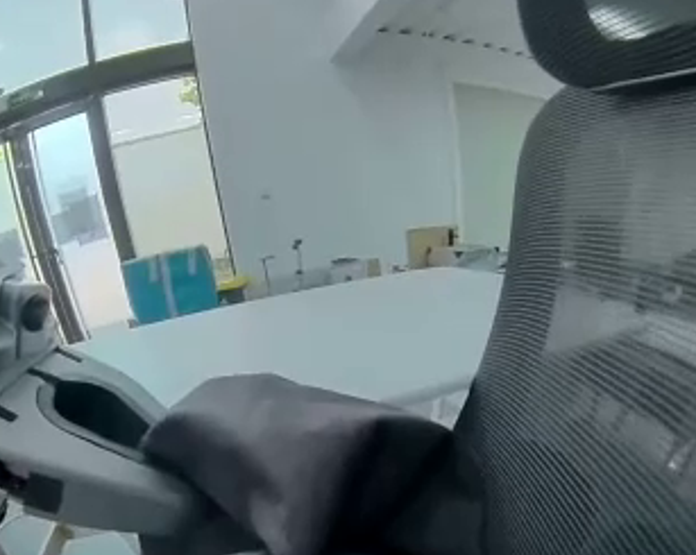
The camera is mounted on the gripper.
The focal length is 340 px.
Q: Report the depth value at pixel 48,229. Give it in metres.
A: I'd say 2.56 metres.
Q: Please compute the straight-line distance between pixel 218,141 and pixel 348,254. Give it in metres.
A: That's roughly 1.52 metres.
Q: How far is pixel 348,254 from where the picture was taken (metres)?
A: 3.32 metres, roughly.
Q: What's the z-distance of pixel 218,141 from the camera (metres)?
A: It's roughly 2.85 metres from the lens.
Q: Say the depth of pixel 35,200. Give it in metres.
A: I'd estimate 2.49 metres.
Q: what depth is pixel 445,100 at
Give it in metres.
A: It's roughly 3.40 metres from the lens.
